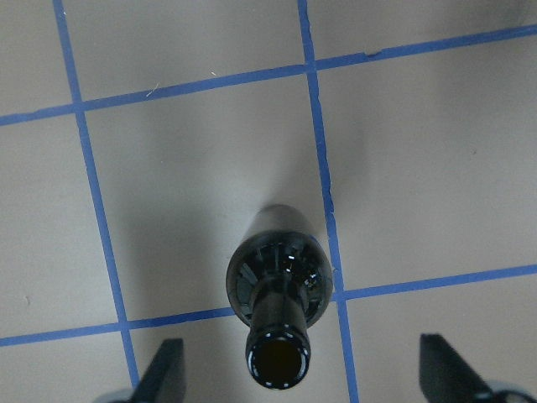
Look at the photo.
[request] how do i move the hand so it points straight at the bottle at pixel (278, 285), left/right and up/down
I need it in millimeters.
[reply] Adjust 8 mm left and 5 mm up.
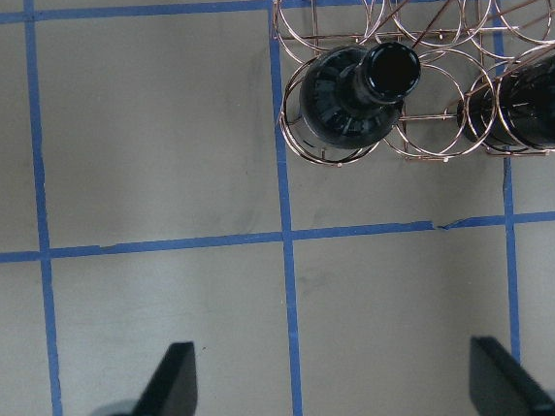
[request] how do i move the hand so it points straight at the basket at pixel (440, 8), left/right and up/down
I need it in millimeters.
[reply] Adjust 139 mm right and 213 mm up.
